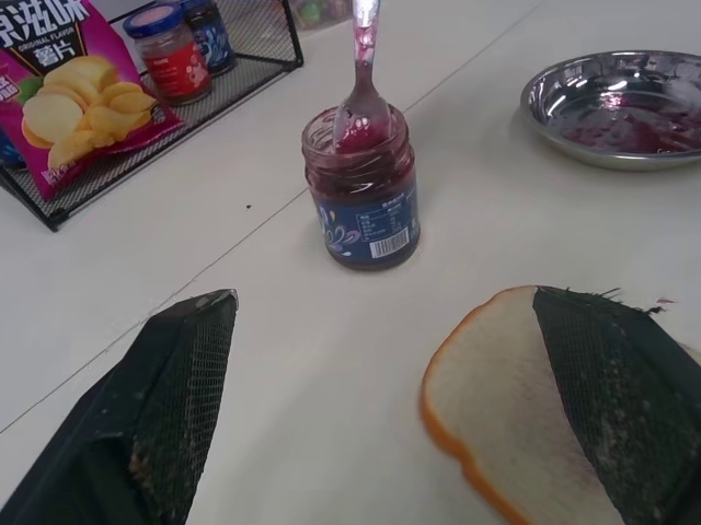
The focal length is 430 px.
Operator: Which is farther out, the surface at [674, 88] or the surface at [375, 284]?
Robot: Depth comparison of the surface at [674, 88] and the surface at [375, 284]: the farther is the surface at [674, 88].
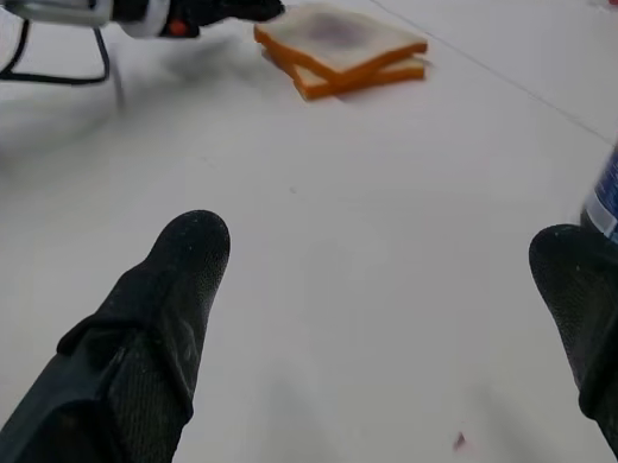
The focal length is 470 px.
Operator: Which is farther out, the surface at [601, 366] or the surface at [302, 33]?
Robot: Depth comparison of the surface at [601, 366] and the surface at [302, 33]: the farther is the surface at [302, 33].
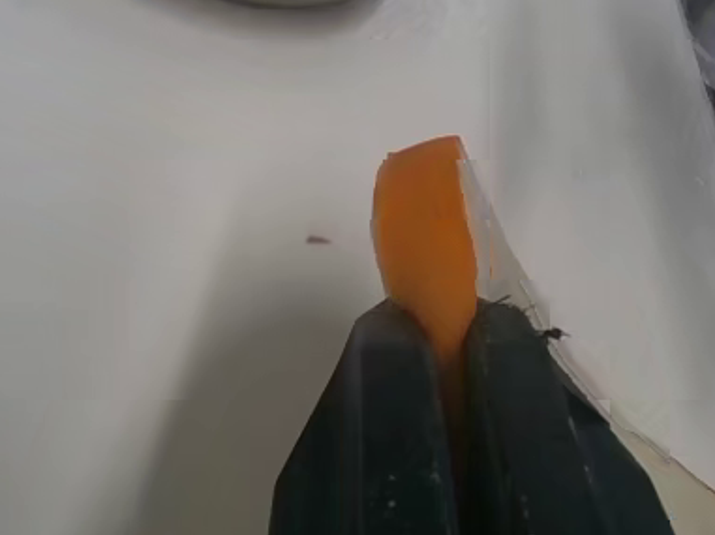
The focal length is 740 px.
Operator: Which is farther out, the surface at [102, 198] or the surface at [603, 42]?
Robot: Depth comparison of the surface at [102, 198] and the surface at [603, 42]: the farther is the surface at [603, 42].
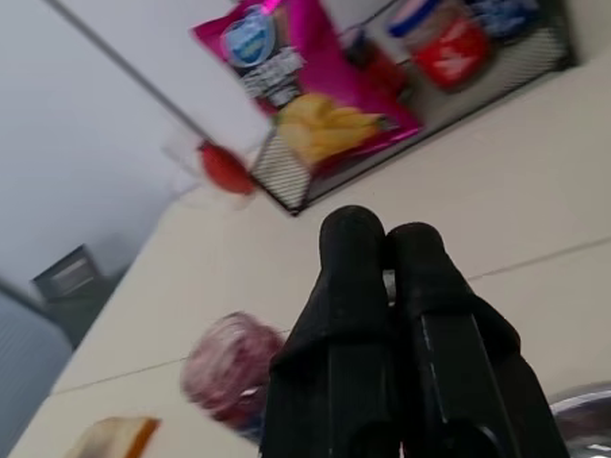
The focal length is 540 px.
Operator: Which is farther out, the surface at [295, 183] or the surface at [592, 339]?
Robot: Depth comparison of the surface at [295, 183] and the surface at [592, 339]: the farther is the surface at [295, 183].
